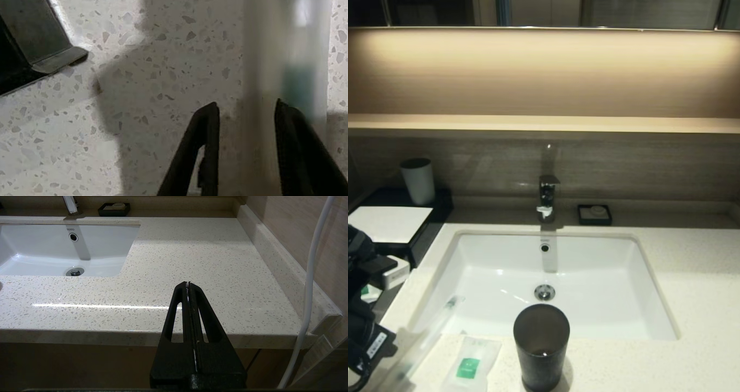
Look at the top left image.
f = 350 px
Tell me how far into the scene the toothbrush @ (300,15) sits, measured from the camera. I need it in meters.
0.139 meters.
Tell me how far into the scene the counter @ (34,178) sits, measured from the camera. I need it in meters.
0.192 meters.
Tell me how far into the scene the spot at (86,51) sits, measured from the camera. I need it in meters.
0.169 meters.
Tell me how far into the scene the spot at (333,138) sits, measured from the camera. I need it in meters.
0.161 meters.
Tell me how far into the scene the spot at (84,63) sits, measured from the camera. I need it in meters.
0.174 meters.
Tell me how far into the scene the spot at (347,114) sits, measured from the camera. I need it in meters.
0.158 meters.
